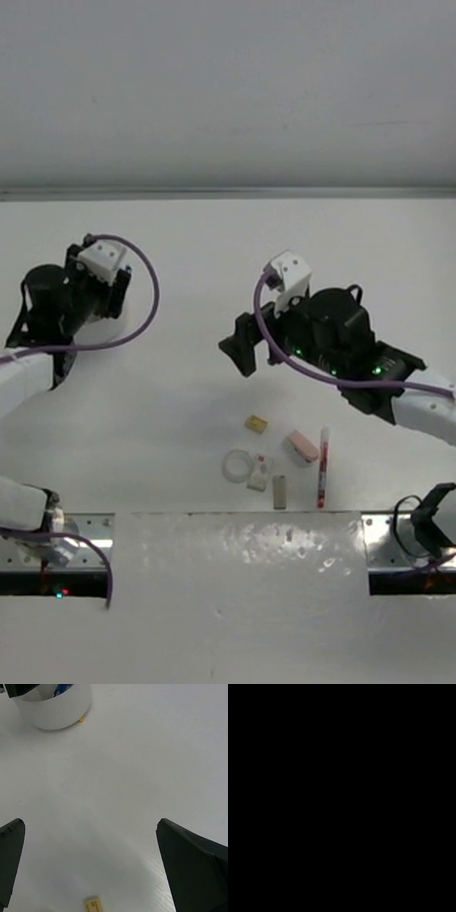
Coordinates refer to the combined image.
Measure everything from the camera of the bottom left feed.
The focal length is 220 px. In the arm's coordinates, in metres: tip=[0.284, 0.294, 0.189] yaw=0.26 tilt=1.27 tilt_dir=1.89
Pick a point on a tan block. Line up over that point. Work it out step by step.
Tan block: pixel (93, 911)
Where the gripper would land: (116, 859)
Gap right in the picture ≈ -0.034 m
Gap up in the picture ≈ -0.071 m
Picture right, in the arm's axes = (cos(yaw), sin(yaw)) = (cos(0.26), sin(0.26)) = (0.966, 0.257)
Picture up, in the arm's axes = (-sin(yaw), cos(yaw)) = (-0.257, 0.966)
Move = gap right × picture right + gap up × picture up = -0.034 × (0.966, 0.257) + (-0.071) × (-0.257, 0.966) = (-0.015, -0.077) m
Goal = tip + move = (0.284, 0.294) + (-0.015, -0.077) = (0.269, 0.217) m
Distance to move = √((-0.015)² + (-0.077)²) = 0.078 m
Already lined up (within 0.02 m)? 0.078 ≥ 0.02, so no
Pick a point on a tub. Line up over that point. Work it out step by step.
Tub: pixel (54, 708)
Where the gripper would land: (116, 859)
Gap right in the picture ≈ -0.086 m
Gap up in the picture ≈ 0.239 m
Picture right, in the arm's axes = (cos(yaw), sin(yaw)) = (cos(0.26), sin(0.26)) = (0.966, 0.257)
Picture up, in the arm's axes = (-sin(yaw), cos(yaw)) = (-0.257, 0.966)
Move = gap right × picture right + gap up × picture up = -0.086 × (0.966, 0.257) + 0.239 × (-0.257, 0.966) = (-0.144, 0.209) m
Goal = tip + move = (0.284, 0.294) + (-0.144, 0.209) = (0.140, 0.503) m
Distance to move = √((-0.144)² + 0.209²) = 0.254 m
Already lined up (within 0.02 m)? 0.254 ≥ 0.02, so no
